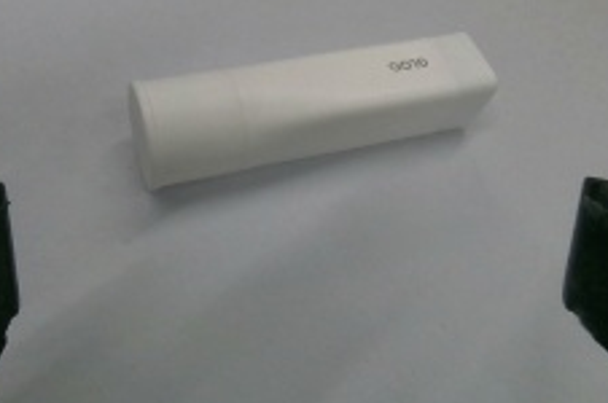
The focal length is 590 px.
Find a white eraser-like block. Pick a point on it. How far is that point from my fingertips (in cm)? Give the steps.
Where the fingertips would meet: pixel (278, 205), depth ≈ 11.4 cm
White eraser-like block: pixel (230, 119), depth ≈ 13.0 cm
Ahead = object depth - fingertip depth = 13.0 - 11.4 = 1.6 cm
Right of the fingertips ≈ -0.9 cm
Down from the fingertips ≈ -1.8 cm
Straight-line distance = sqrt(ahead^2 + right^2 + down^2) = sqrt(1.6^2 + (-0.9)^2 + (-1.8)^2) = 2.6 cm
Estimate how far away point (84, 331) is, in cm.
12.3
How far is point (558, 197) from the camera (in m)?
0.15
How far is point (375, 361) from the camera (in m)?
0.13
